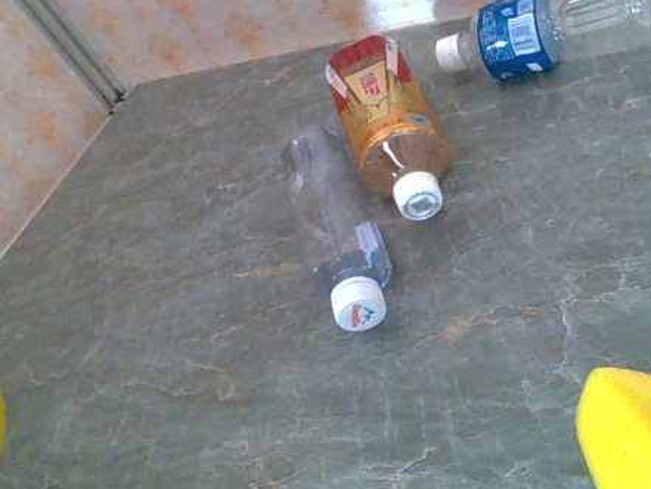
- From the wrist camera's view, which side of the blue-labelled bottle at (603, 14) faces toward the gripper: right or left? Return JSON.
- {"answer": "left"}
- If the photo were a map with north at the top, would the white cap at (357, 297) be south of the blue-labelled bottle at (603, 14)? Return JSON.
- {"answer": "yes"}
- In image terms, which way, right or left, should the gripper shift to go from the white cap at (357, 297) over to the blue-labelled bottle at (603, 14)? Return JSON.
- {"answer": "right"}
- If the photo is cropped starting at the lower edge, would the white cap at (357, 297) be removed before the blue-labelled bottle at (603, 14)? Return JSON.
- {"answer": "yes"}
